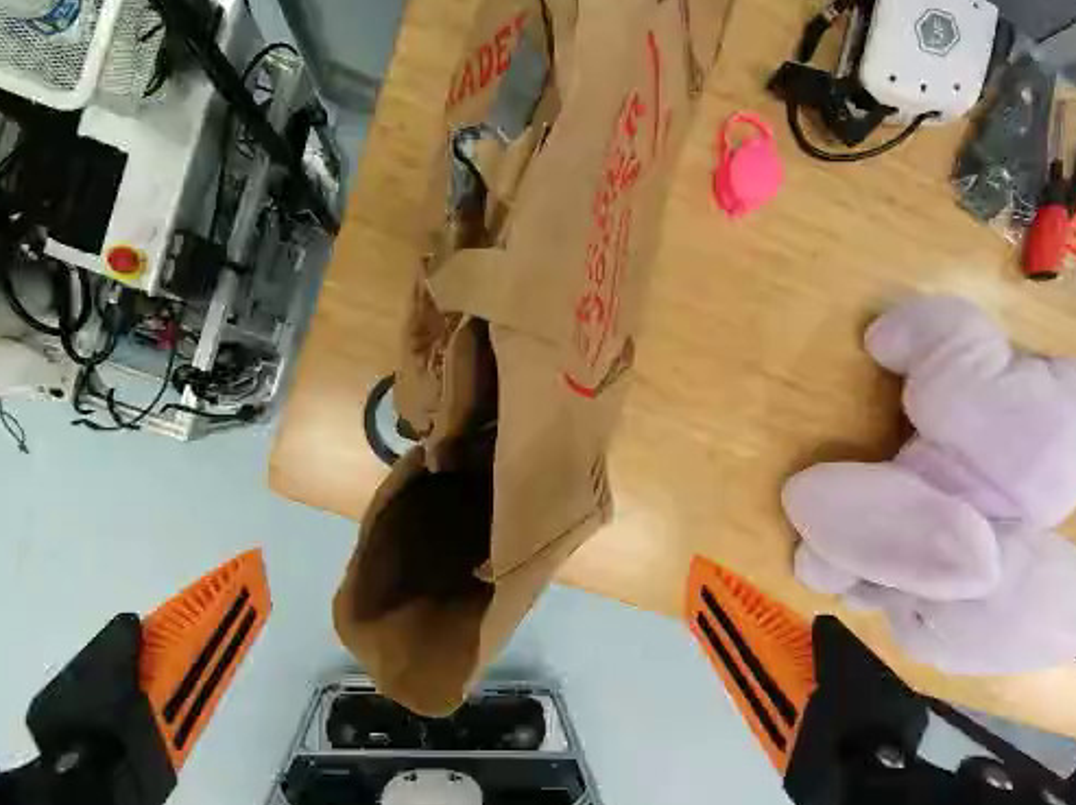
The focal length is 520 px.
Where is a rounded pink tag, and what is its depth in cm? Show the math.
Pixel: (747, 162)
Opposite edges: (714, 164), (782, 164)
Apparent size = 782 - 714 = 68 px
True size ~ 5.4 cm
Depth = focal length * true size / apparent size = 520 * 5.4 / 68 = 41.3 cm
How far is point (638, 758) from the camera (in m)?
1.31
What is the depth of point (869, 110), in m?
0.43
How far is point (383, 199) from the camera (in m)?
0.44
